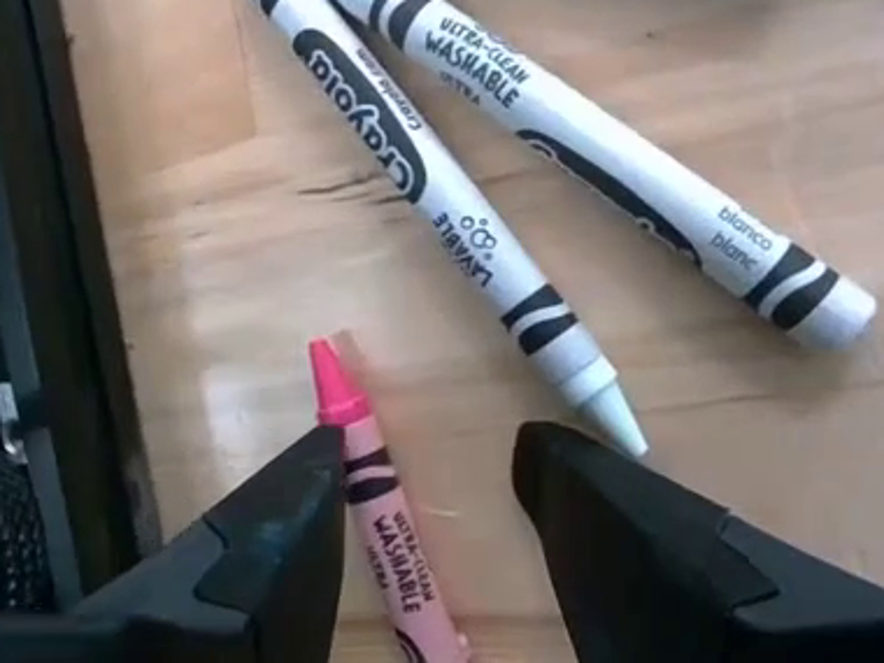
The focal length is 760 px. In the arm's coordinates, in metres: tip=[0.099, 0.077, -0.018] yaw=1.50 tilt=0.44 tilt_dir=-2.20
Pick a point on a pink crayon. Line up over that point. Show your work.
Pink crayon: at (426, 631)
Spot straight below the gripper: (456, 458)
Gap right in the image ≈ -0.003 m
Gap up in the image ≈ -0.027 m
Image right, in the arm's axes = (cos(yaw), sin(yaw)) = (cos(1.50), sin(1.50)) = (0.071, 0.997)
Image up, in the arm's axes = (-sin(yaw), cos(yaw)) = (-0.997, 0.071)
Move = gap right * image right + gap up * image up = -0.003 * (0.071, 0.997) + (-0.027) * (-0.997, 0.071) = (0.027, -0.005) m
New position = tip + move = (0.099, 0.077) + (0.027, -0.005) = (0.126, 0.072) m
Distance to move = sqrt(0.027^2 + (-0.005)^2) = 0.027 m
Lined up before the move (within 0.02 m)? 0.027 >= 0.02, so no
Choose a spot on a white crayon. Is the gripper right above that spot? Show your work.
White crayon: at (482, 247)
Spot straight below the gripper: (456, 458)
Gap right in the image ≈ 0.005 m
Gap up in the image ≈ 0.031 m
Image right, in the arm's axes = (cos(yaw), sin(yaw)) = (cos(1.50), sin(1.50)) = (0.071, 0.997)
Image up, in the arm's axes = (-sin(yaw), cos(yaw)) = (-0.997, 0.071)
Move = gap right * image right + gap up * image up = 0.005 * (0.071, 0.997) + 0.031 * (-0.997, 0.071) = (-0.031, 0.007) m
New position = tip + move = (0.099, 0.077) + (-0.031, 0.007) = (0.068, 0.084) m
Distance to move = sqrt((-0.031)^2 + 0.007^2) = 0.032 m
Lined up (within 0.02 m)? 0.032 >= 0.02, so no
